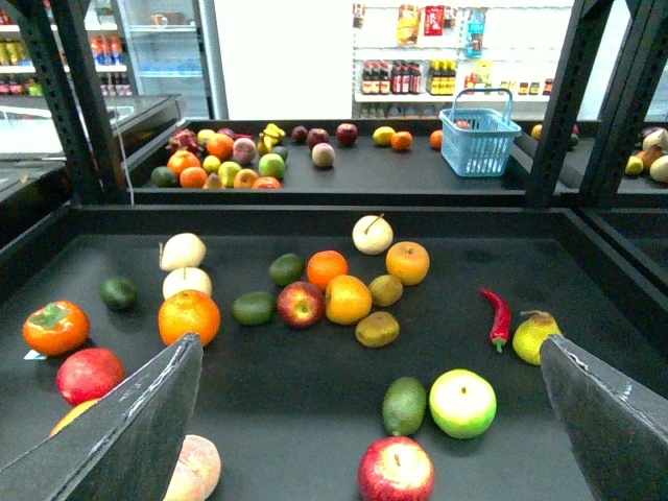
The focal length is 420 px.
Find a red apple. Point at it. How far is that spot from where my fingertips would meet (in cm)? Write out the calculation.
Where the fingertips would meet: at (366, 349), depth ≈ 10.0 cm
Red apple: at (301, 303), depth ≈ 68.9 cm
Forward = object depth − fingertip depth = 68.9 − 10.0 = 58.9 cm
Right of the fingertips ≈ -6.3 cm
Down from the fingertips ≈ 5.6 cm
Straight-line distance = √(forward² + right² + down²) = √(58.9² + (-6.3)² + 5.6²) = 59.5 cm
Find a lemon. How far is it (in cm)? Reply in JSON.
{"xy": [534, 338], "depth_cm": 62.4}
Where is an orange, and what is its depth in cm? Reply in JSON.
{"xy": [326, 267], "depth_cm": 78.3}
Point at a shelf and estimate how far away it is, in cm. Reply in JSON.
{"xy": [314, 408], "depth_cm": 57.9}
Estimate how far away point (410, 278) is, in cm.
81.1
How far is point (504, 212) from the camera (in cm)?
96.4
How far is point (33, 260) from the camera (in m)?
0.859
